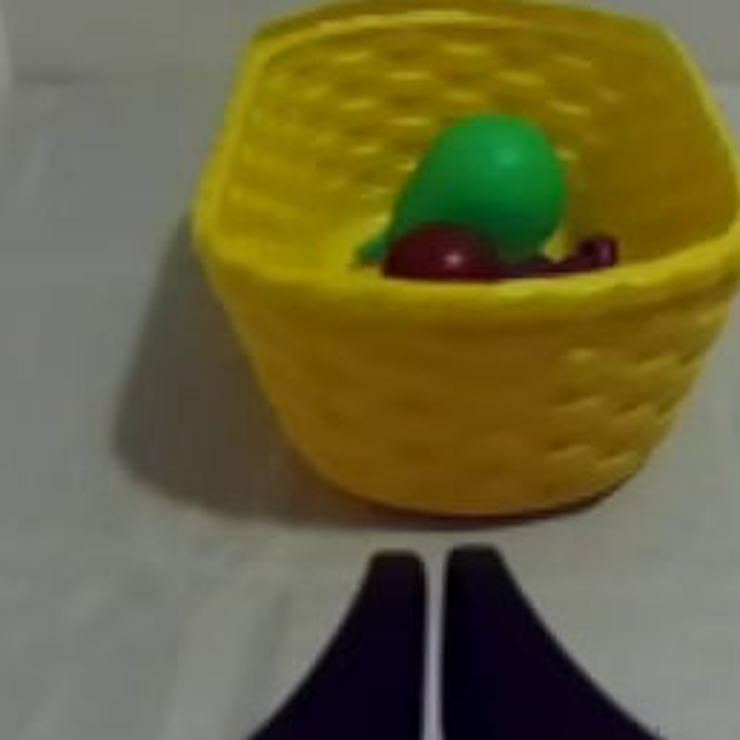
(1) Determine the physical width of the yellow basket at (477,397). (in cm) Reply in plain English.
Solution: Looks like 17.1 cm.
